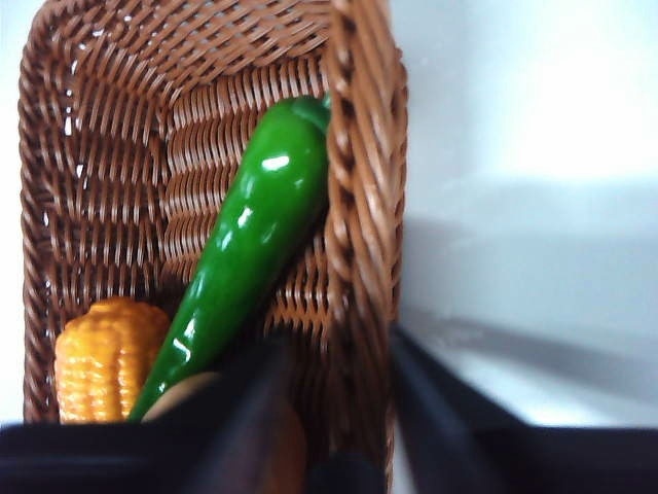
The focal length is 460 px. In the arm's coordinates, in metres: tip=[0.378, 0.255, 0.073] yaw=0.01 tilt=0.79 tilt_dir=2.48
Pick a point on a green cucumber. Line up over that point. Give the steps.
Green cucumber: at (252, 237)
Going straight down, the gripper lands at: (336, 335)
Offset right in the picture ~ -0.039 m
Offset up in the picture ~ 0.030 m
Picture right, in the arm's axes = (cos(yaw), sin(yaw)) = (cos(0.01), sin(0.01)) = (1.000, 0.010)
Picture up, in the arm's axes = (-sin(yaw), cos(yaw)) = (-0.010, 1.000)
Move = offset right * picture right + offset up * picture up = -0.039 * (1.000, 0.010) + 0.030 * (-0.010, 1.000) = (-0.039, 0.030) m
Target = tip + move = (0.378, 0.255) + (-0.039, 0.030) = (0.339, 0.285) m
Distance to move = sqrt((-0.039)**2 + 0.030**2) = 0.049 m
Already lined up (within 0.02 m)? 0.049 >= 0.02, so no
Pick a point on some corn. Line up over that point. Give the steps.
Corn: at (108, 355)
Going straight down, the gripper lands at: (336, 335)
Offset right in the picture ~ -0.114 m
Offset up in the picture ~ -0.017 m
Picture right, in the arm's axes = (cos(yaw), sin(yaw)) = (cos(0.01), sin(0.01)) = (1.000, 0.010)
Picture up, in the arm's axes = (-sin(yaw), cos(yaw)) = (-0.010, 1.000)
Move = offset right * picture right + offset up * picture up = -0.114 * (1.000, 0.010) + (-0.017) * (-0.010, 1.000) = (-0.114, -0.018) m
Target = tip + move = (0.378, 0.255) + (-0.114, -0.018) = (0.264, 0.237) m
Distance to move = sqrt((-0.114)**2 + (-0.018)**2) = 0.115 m
Already lined up (within 0.02 m)? 0.115 >= 0.02, so no
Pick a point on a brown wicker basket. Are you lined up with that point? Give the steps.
Brown wicker basket: at (365, 154)
Going straight down, the gripper lands at: (336, 335)
Offset right in the picture ~ 0.021 m
Offset up in the picture ~ 0.045 m
Picture right, in the arm's axes = (cos(yaw), sin(yaw)) = (cos(0.01), sin(0.01)) = (1.000, 0.010)
Picture up, in the arm's axes = (-sin(yaw), cos(yaw)) = (-0.010, 1.000)
Move = offset right * picture right + offset up * picture up = 0.021 * (1.000, 0.010) + 0.045 * (-0.010, 1.000) = (0.021, 0.045) m
Target = tip + move = (0.378, 0.255) + (0.021, 0.045) = (0.399, 0.300) m
Distance to move = sqrt(0.021**2 + 0.045**2) = 0.050 m
Lined up (within 0.02 m)? 0.050 >= 0.02, so no
